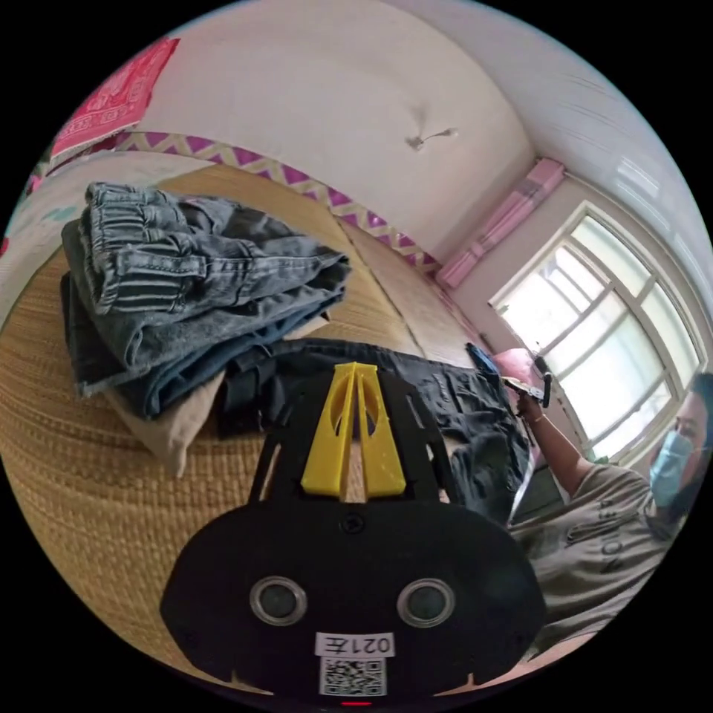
Question: Which is further into the scene, the point at [480, 467] or the point at [480, 309]?
Answer: The point at [480, 309]

Question: Is the separation between the point at [221, 291] and the camera under 0.26 m? Write 1 for yes and 0 for no.
Answer: 1

Question: Tell me which of the point at [381, 219] and the point at [194, 368] sits nearer to the lens.
Answer: The point at [194, 368]

Question: So how far away from us is the point at [534, 291] in this picture?
Answer: About 1.98 m

Question: Estimate, in the real 3D scene, the distance from the point at [194, 368] to the point at [221, 291].
Answer: About 0.09 m

Question: Q: distance between the point at [445, 183] and the point at [381, 219]?
Answer: About 0.93 m

Question: Please report the distance between the lens and the point at [445, 183].
Answer: About 1.79 m

